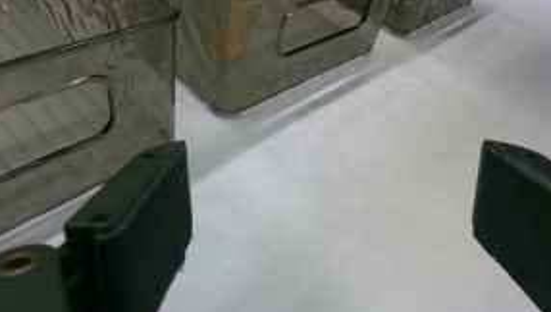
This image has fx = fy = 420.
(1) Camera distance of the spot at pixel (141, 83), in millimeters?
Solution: 173 mm
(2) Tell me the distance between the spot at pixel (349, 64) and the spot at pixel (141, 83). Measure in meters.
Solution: 0.173 m
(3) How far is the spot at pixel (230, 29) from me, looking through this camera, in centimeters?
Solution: 20.0 cm
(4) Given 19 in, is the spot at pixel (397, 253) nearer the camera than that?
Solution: yes
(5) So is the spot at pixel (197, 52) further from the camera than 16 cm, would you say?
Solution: yes
